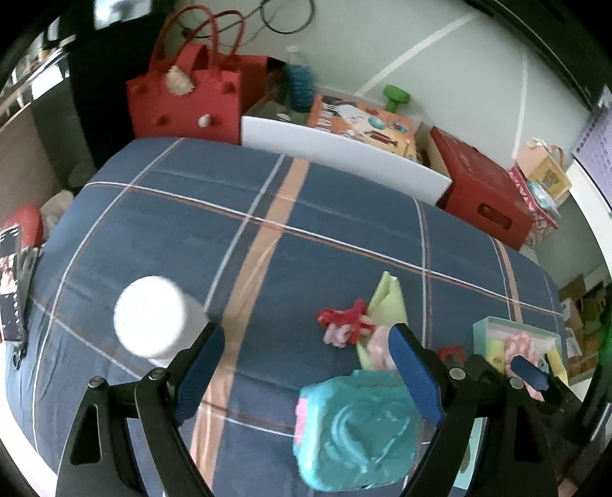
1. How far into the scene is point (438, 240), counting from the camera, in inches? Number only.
12.7
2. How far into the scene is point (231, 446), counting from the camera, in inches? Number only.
6.0
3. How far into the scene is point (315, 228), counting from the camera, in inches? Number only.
11.2
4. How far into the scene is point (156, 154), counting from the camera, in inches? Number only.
12.3
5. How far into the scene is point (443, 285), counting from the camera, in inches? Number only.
11.0
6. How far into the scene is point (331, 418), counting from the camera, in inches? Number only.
4.5
